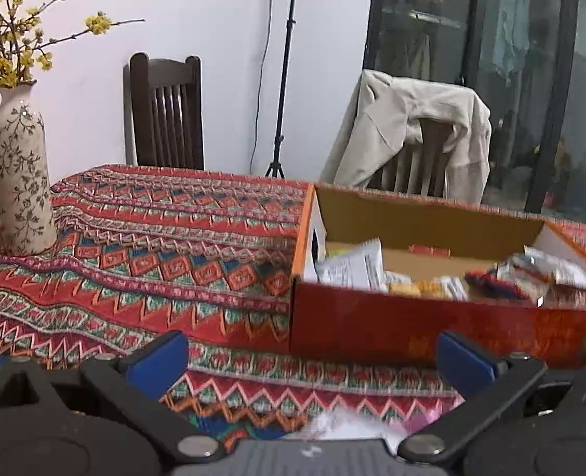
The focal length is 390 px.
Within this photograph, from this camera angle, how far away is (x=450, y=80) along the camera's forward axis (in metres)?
1.905

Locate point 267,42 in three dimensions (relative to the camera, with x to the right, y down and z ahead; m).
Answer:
(-0.124, -0.892, 1.616)

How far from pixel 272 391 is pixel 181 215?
1.080 feet

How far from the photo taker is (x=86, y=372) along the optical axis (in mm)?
82

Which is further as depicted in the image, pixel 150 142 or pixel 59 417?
pixel 150 142

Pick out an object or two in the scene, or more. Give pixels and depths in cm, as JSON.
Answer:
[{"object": "open red-orange cardboard box", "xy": [421, 333], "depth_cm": 26.5}, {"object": "floral vase", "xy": [21, 183], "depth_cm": 34.0}, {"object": "jacket", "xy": [415, 131], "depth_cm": 125.7}]

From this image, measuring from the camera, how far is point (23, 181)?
0.342 metres

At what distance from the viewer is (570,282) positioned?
280 mm

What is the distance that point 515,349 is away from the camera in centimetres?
26.7

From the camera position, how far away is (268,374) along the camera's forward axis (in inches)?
10.52

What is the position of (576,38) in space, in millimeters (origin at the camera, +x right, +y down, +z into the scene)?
(1654, -1186, 1605)

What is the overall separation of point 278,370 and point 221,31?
51.42 inches

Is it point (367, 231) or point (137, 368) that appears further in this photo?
point (367, 231)

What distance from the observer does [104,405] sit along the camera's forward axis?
2.96 inches

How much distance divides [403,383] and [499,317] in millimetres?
87

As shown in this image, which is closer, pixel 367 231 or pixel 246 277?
pixel 246 277

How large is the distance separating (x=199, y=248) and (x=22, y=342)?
0.228 meters

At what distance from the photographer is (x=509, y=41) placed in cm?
189.3
